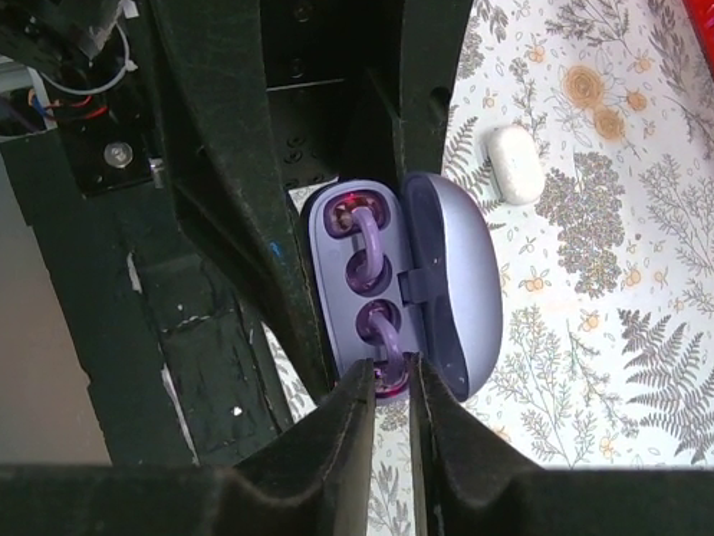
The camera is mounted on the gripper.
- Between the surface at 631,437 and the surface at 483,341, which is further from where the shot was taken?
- the surface at 631,437
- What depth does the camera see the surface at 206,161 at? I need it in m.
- ~0.165 m
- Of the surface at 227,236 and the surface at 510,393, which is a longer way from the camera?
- the surface at 510,393
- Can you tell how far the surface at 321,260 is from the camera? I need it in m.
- ~0.150 m
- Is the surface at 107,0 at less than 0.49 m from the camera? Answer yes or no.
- yes
